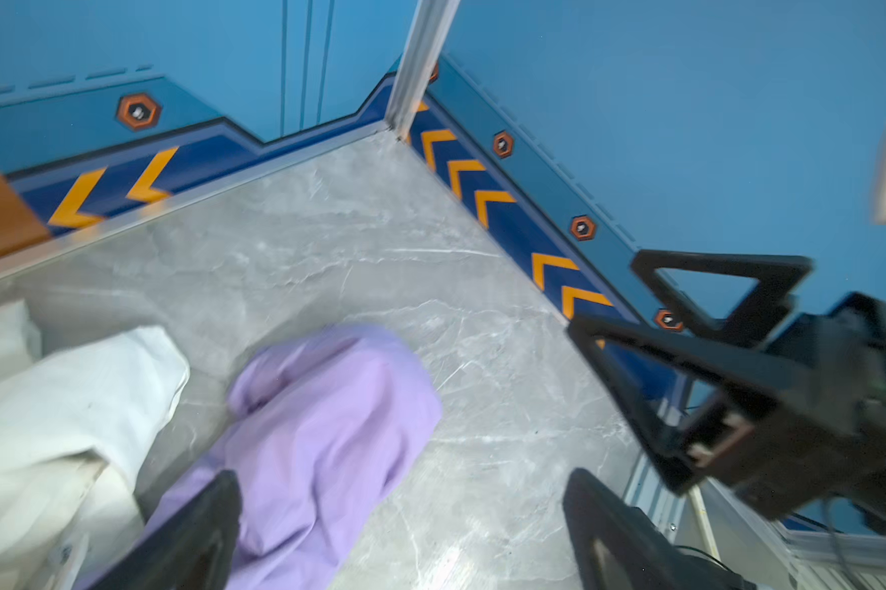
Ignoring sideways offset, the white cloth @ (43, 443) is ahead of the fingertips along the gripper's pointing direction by 13 cm.
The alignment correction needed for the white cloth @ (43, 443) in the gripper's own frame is 28 cm to the left and 12 cm down.
